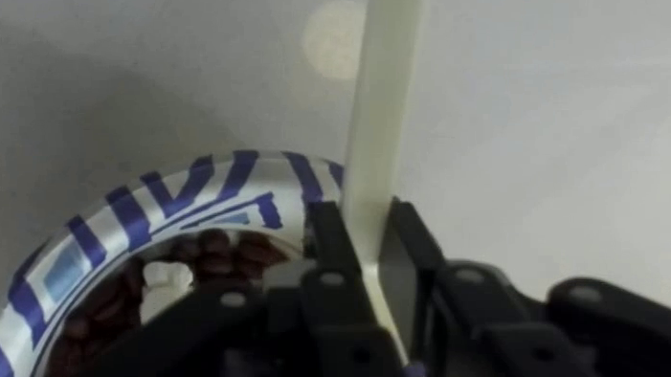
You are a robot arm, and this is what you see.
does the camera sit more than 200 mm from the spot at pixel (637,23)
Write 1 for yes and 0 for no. 1
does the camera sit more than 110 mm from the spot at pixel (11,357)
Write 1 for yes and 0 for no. 1
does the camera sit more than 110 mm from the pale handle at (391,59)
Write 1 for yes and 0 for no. 1
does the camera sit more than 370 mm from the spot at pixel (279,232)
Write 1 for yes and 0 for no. 0
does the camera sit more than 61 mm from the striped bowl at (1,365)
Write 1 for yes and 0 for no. 1
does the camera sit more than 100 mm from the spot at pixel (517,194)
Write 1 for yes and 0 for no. 1
